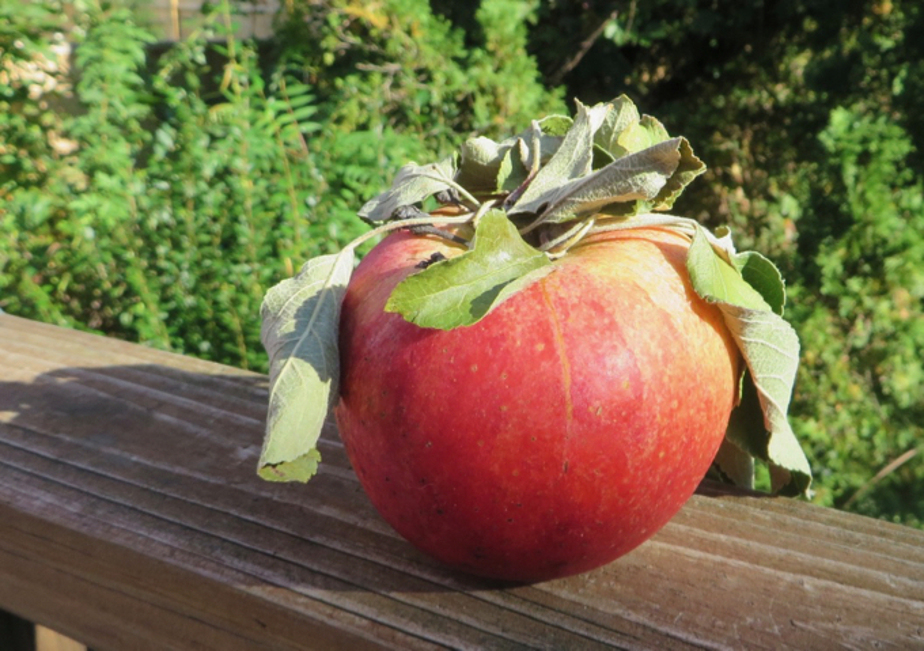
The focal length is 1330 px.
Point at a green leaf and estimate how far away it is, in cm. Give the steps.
Position in the image: (760, 362)
Endpoints: (700, 229), (798, 492)
Size in pixels = √((798 − 700)² + (492 − 229)²) = 281 px
Actual size ≈ 6.2 cm
Distance = focal length × actual size / size in pixels = 1330 × 6.2 / 281 = 29.3 cm
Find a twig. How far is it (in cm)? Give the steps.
Position in the image: (882, 474)
Endpoints: (843, 507), (919, 447)
Size in pixels = √((919 − 843)² + (507 − 447)²) = 97 px
Actual size ≈ 5.1 cm
Distance = focal length × actual size / size in pixels = 1330 × 5.1 / 97 = 69.9 cm
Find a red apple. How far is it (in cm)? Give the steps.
Position in the image: (537, 408)
Endpoints: (347, 446), (738, 364)
Size in pixels = √((738 − 347)² + (446 − 364)²) = 400 px
Actual size ≈ 8.3 cm
Distance = focal length × actual size / size in pixels = 1330 × 8.3 / 400 = 27.6 cm
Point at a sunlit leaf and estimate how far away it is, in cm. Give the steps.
Position in the image: (300, 363)
Endpoints: (284, 480), (320, 257)
Size in pixels = √((320 − 284)² + (480 − 257)²) = 226 px
Actual size ≈ 4.8 cm
Distance = focal length × actual size / size in pixels = 1330 × 4.8 / 226 = 28.2 cm
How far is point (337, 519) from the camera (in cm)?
32.0
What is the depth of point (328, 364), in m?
0.282
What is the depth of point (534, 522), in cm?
27.6
